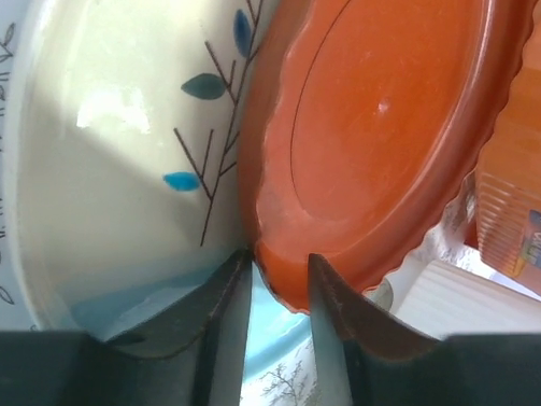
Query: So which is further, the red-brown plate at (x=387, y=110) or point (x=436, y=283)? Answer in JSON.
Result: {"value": "point (x=436, y=283)"}
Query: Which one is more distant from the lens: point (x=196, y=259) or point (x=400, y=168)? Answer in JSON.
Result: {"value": "point (x=400, y=168)"}
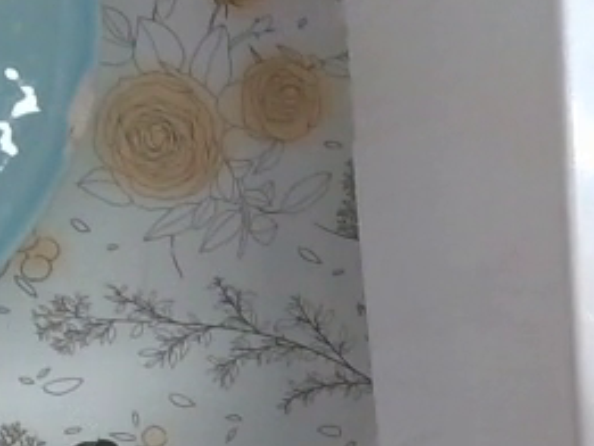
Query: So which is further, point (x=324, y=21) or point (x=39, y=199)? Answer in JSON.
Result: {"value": "point (x=324, y=21)"}
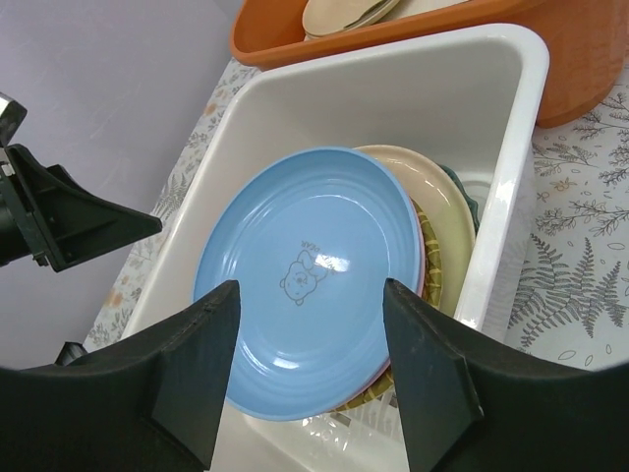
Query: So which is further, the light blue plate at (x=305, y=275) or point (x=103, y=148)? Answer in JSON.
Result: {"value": "point (x=103, y=148)"}
